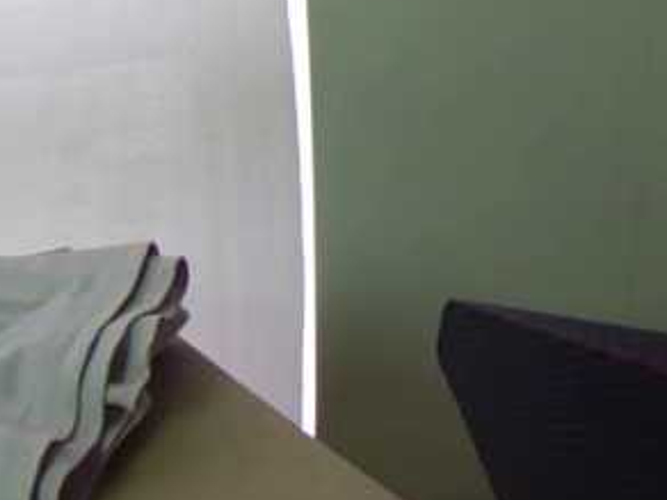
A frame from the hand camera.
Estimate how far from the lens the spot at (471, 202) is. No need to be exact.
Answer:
93 cm.
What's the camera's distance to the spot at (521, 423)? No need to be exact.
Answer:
9 cm.
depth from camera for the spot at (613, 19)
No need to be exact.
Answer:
101 cm.
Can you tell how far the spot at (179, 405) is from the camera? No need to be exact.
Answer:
38 cm.
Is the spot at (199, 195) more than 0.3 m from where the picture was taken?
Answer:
Yes.
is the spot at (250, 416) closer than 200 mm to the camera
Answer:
No.
